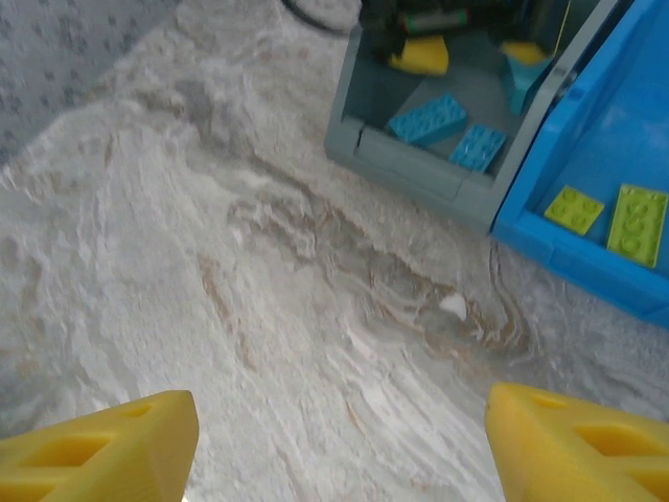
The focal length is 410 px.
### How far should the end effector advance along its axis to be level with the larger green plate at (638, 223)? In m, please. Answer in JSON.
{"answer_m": 0.211}

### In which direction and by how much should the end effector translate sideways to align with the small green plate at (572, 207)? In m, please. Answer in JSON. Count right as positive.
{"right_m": 0.178}

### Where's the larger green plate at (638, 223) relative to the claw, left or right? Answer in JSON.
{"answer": "right"}

